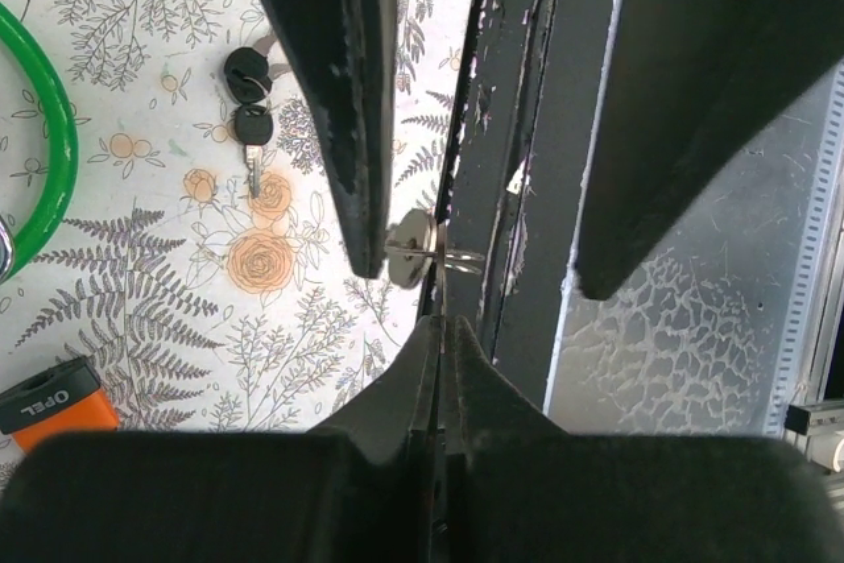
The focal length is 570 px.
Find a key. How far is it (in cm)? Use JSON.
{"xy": [244, 65], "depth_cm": 31.9}
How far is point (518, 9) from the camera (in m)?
0.413
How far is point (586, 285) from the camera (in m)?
0.101
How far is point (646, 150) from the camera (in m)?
0.083
